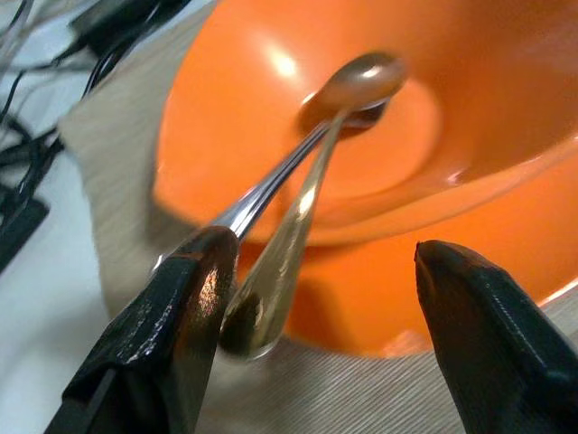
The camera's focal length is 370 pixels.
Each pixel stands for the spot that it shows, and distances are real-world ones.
how far pixel x=7, y=208 from pixel x=97, y=307
No need to be exact. Write numbers in words.

Eleven centimetres.

how far pixel x=394, y=106 from pixel x=337, y=70
No need to be exact. Write numbers in words.

Four centimetres.

how far pixel x=287, y=32 from pixel x=173, y=297
No need to be exact. Write numbers in words.

Nineteen centimetres.

depth of pixel x=97, y=307
No need to be exact. Write numbers in words.

Twenty-two centimetres.

Which one is less deep in the scene, pixel x=7, y=208 or pixel x=287, y=32?

Pixel x=287, y=32.

Is the distance from the camera to pixel x=173, y=297 greater than the distance to pixel x=337, y=70? Answer yes or no.

No.

Is pixel x=394, y=106 less than 15 centimetres from the camera? Answer yes or no.

No.

